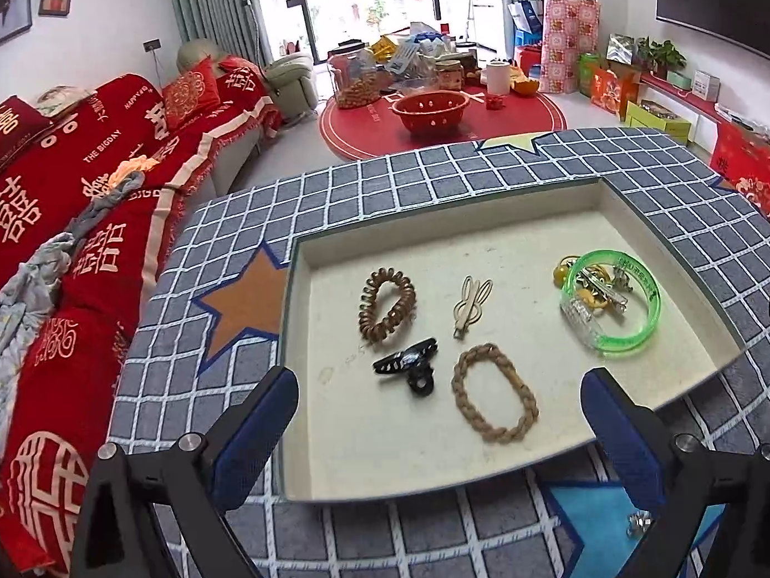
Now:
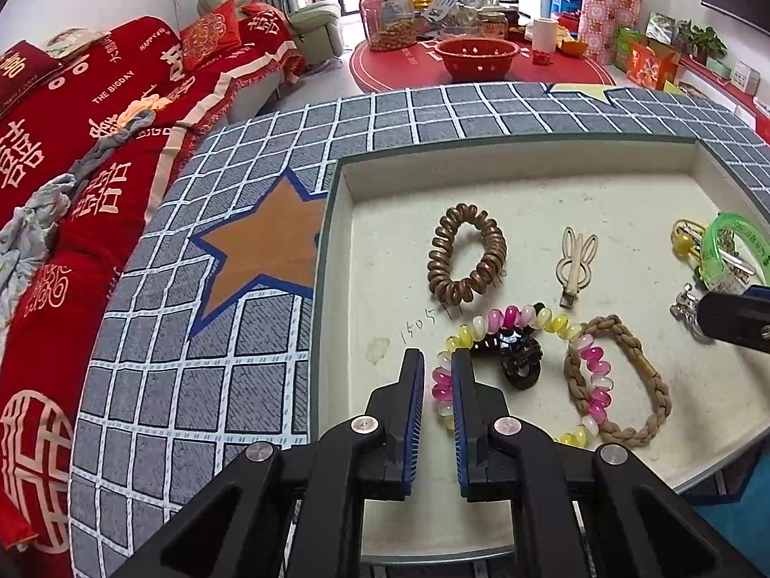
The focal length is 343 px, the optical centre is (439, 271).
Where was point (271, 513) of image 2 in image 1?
on the gripper
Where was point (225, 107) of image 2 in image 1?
[209, 167]
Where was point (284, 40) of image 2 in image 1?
[260, 95]
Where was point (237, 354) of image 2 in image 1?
[233, 384]
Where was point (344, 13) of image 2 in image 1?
[317, 61]
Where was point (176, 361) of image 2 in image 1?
[188, 392]
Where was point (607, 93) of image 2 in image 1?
[535, 141]
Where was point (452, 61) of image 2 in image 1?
[408, 119]
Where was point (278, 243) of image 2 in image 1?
[259, 303]
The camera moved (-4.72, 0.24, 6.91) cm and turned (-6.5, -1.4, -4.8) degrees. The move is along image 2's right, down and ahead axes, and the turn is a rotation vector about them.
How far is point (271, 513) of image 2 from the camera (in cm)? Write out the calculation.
In image 1: it moves with the camera, so can't triangulate
Depth ≈ 5.2 cm
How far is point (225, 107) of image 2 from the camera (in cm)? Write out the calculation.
In image 1: (209, 167)
Lens distortion: too large to triangulate
Depth ≈ 100.4 cm
